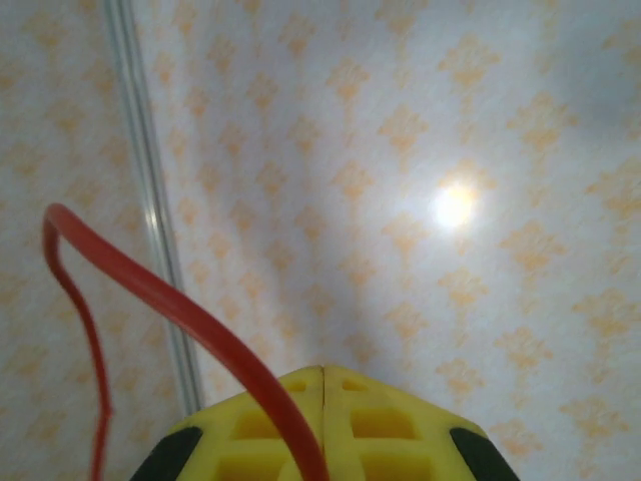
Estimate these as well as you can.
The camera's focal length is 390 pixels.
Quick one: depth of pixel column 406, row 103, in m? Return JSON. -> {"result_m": 0.438}
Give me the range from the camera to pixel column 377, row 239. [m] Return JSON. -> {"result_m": 0.508}
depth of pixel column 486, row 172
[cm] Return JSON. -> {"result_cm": 40.8}
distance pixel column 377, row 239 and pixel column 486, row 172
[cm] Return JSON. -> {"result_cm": 15.9}
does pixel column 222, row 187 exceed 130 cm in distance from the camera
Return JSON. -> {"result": false}
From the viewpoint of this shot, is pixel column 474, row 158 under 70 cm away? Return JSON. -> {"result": true}
